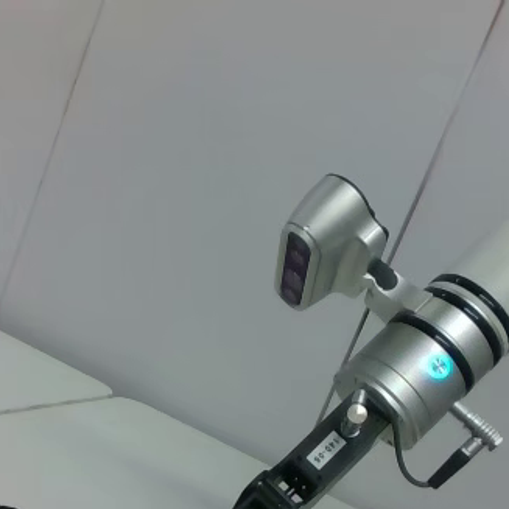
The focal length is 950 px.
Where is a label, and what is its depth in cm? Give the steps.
Location: (332, 444)
Endpoints: (312, 465), (339, 437)
Size in the image = √((339 - 312)² + (465 - 437)²) = 39 px
Physical size ≈ 2.0 cm
Depth = focal length · physical size / size in the image = 950 · 2.0 / 39 = 48.7 cm
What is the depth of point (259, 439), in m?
0.88
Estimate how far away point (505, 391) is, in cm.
79.7
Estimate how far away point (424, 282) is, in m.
0.81
